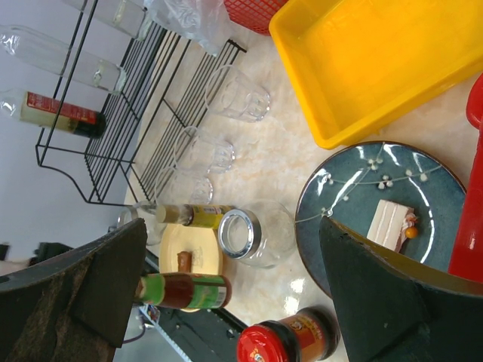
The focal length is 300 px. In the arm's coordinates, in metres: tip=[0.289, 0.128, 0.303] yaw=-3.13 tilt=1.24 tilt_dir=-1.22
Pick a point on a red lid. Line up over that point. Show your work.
Red lid: pixel (260, 345)
Where the gripper would land: (389, 239)
Offset right in the image: about -0.113 m
Offset up in the image: about -0.112 m
Image right, in the arm's axes = (cos(yaw), sin(yaw)) = (cos(-3.13), sin(-3.13)) = (-1.000, -0.012)
Image up, in the arm's axes = (-sin(yaw), cos(yaw)) = (0.012, -1.000)
Move = offset right * image right + offset up * image up = -0.113 * (-1.000, -0.012) + (-0.112) * (0.012, -1.000) = (0.112, 0.113) m
Target = tip + move = (0.289, 0.128) + (0.112, 0.113) = (0.401, 0.241) m
Length of the move = sqrt(0.112^2 + 0.113^2) = 0.159 m
Already lined up (within 0.02 m)? 0.159 >= 0.02, so no
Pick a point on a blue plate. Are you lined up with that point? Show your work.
Blue plate: pixel (367, 173)
Where the gripper would land: (389, 239)
Offset right in the image: about -0.025 m
Offset up in the image: about 0.086 m
Image right, in the arm's axes = (cos(yaw), sin(yaw)) = (cos(-3.13), sin(-3.13)) = (-1.000, -0.012)
Image up, in the arm's axes = (-sin(yaw), cos(yaw)) = (0.012, -1.000)
Move = offset right * image right + offset up * image up = -0.025 * (-1.000, -0.012) + 0.086 * (0.012, -1.000) = (0.026, -0.086) m
Target = tip + move = (0.289, 0.128) + (0.026, -0.086) = (0.315, 0.042) m
Length of the move = sqrt(0.026^2 + (-0.086)^2) = 0.090 m
Lined up (within 0.02 m)? 0.090 >= 0.02, so no
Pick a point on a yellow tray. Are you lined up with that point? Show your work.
Yellow tray: pixel (364, 60)
Where the gripper would land: (389, 239)
Offset right in the image: about -0.015 m
Offset up in the image: about 0.250 m
Image right, in the arm's axes = (cos(yaw), sin(yaw)) = (cos(-3.13), sin(-3.13)) = (-1.000, -0.012)
Image up, in the arm's axes = (-sin(yaw), cos(yaw)) = (0.012, -1.000)
Move = offset right * image right + offset up * image up = -0.015 * (-1.000, -0.012) + 0.250 * (0.012, -1.000) = (0.018, -0.250) m
Target = tip + move = (0.289, 0.128) + (0.018, -0.250) = (0.307, -0.122) m
Length of the move = sqrt(0.018^2 + (-0.250)^2) = 0.251 m
Lined up (within 0.02 m)? 0.251 >= 0.02, so no
